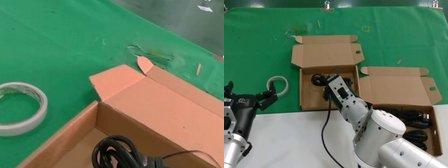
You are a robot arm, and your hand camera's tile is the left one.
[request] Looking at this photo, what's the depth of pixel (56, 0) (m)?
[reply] 0.689 m
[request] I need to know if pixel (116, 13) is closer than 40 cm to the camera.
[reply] No
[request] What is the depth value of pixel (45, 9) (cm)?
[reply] 63.6 cm
